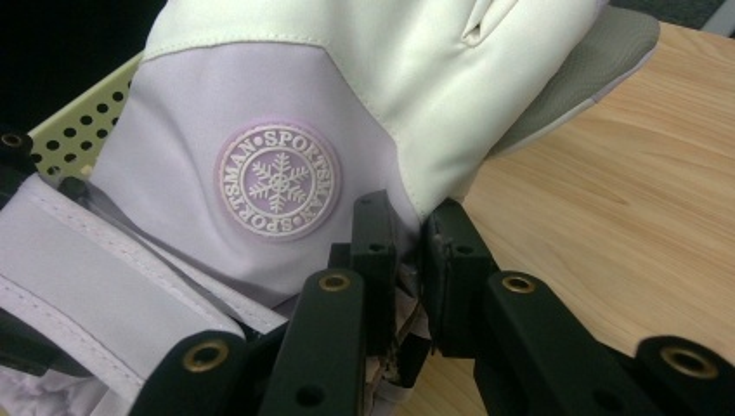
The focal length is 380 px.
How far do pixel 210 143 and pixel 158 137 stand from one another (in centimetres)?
1.5

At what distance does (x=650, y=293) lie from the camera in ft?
0.73

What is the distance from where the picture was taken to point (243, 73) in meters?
0.09

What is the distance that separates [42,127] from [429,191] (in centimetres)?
31.8

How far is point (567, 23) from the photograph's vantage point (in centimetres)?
8.0

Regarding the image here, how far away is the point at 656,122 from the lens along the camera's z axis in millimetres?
279

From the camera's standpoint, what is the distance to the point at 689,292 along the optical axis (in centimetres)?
21.8

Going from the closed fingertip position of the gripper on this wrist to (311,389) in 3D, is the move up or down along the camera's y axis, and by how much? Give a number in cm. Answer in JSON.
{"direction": "down", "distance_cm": 1.7}

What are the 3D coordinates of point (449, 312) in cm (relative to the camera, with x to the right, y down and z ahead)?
(1.8, 2.2, 8.0)

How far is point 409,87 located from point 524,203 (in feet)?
0.67

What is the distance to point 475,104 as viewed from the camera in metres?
0.08

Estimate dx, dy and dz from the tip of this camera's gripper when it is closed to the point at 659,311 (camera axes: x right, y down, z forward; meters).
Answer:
(0.160, 0.053, 0.104)

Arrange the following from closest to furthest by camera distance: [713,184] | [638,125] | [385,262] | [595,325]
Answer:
1. [385,262]
2. [595,325]
3. [713,184]
4. [638,125]

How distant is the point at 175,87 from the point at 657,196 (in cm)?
29.0

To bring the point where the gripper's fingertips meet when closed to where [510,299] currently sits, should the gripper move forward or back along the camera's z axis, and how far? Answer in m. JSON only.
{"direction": "back", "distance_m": 0.045}

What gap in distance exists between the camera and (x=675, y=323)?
0.21 m

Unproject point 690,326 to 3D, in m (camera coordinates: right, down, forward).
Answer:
(0.181, 0.067, 0.209)

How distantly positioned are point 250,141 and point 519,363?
70mm

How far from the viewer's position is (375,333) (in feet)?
0.26

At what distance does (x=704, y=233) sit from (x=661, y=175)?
0.05m

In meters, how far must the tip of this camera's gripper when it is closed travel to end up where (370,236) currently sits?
0.03

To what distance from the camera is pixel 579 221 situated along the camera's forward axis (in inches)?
9.89

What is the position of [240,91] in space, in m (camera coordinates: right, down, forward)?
(-0.029, -0.027, 0.086)

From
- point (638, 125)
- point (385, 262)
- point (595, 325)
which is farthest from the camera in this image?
point (638, 125)

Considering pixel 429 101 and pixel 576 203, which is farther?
pixel 576 203

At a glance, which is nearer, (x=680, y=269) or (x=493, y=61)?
(x=493, y=61)

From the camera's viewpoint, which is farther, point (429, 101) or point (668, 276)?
point (668, 276)
